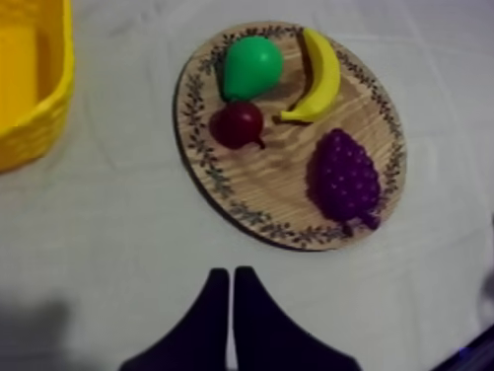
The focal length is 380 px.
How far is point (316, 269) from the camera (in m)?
0.425
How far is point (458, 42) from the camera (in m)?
0.664
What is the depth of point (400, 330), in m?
0.426
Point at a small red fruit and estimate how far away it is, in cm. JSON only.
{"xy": [238, 123], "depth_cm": 41.4}
